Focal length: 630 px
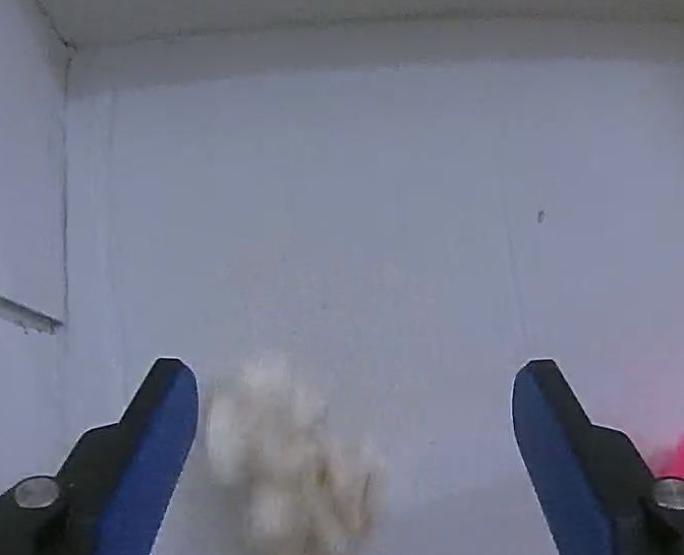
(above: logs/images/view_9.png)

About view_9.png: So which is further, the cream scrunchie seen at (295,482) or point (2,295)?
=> cream scrunchie seen at (295,482)
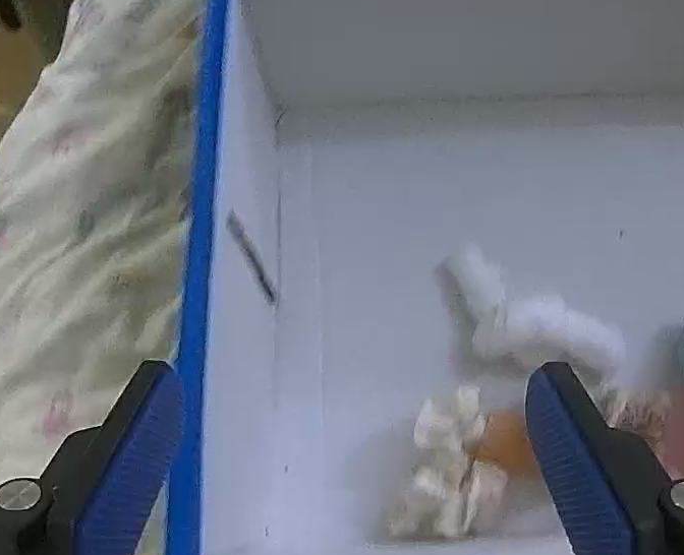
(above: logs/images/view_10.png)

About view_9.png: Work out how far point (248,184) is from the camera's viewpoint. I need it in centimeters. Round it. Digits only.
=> 21
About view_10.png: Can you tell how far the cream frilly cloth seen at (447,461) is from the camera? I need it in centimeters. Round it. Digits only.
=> 22
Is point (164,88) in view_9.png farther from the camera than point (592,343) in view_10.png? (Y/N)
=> N
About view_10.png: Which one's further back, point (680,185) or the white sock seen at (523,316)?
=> point (680,185)
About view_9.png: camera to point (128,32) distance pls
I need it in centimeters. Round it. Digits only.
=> 21
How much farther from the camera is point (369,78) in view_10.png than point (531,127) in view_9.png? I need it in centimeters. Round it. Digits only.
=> 8
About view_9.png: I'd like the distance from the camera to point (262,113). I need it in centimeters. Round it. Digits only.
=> 21
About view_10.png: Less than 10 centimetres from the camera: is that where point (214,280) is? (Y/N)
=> N
